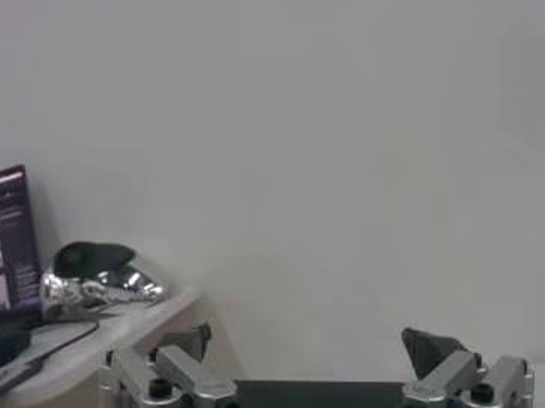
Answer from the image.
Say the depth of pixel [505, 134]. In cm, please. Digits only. 63.6
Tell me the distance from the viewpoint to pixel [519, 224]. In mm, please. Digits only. 639
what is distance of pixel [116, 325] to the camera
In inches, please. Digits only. 23.8
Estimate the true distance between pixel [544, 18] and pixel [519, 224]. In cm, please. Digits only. 26.7
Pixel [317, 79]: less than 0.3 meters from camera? nope
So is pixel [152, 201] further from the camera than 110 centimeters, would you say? nope
